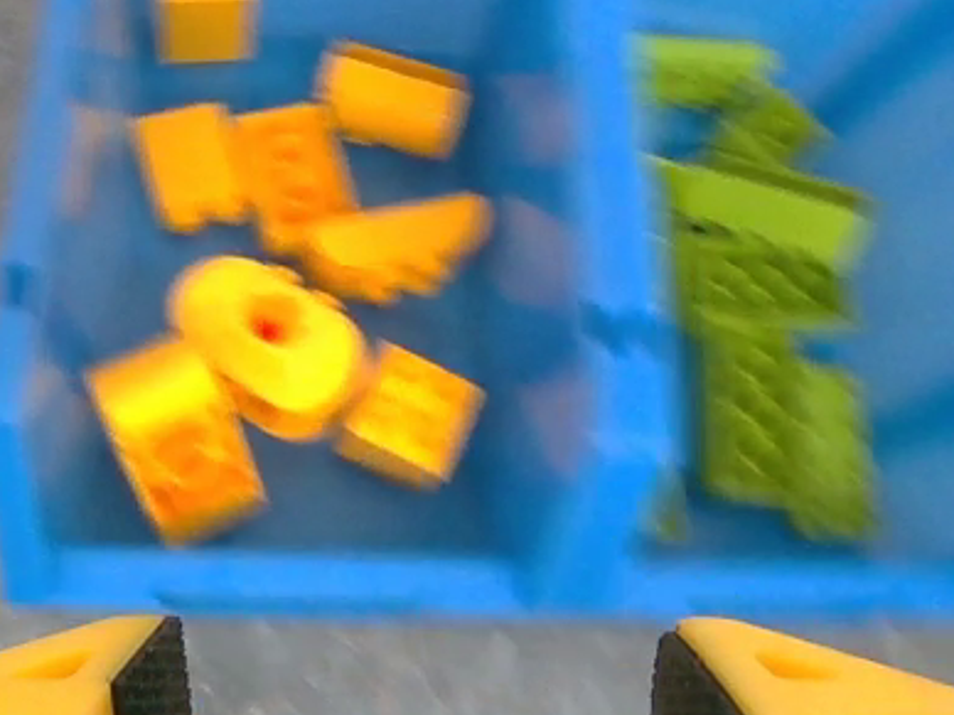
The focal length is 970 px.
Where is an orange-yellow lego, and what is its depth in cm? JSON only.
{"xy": [397, 101], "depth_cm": 35.2}
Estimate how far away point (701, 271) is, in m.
0.358
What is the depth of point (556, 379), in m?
0.262
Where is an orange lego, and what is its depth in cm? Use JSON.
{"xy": [165, 414], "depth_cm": 26.8}
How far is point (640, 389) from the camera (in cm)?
24.0
